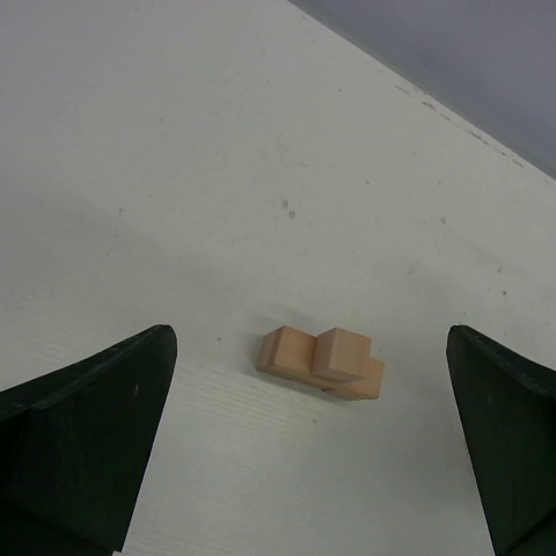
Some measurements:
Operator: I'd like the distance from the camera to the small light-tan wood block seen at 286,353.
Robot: 32.9cm
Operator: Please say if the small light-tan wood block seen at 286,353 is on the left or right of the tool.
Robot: left
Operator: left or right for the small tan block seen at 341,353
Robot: right
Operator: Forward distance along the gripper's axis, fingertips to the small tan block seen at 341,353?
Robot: 9.2cm
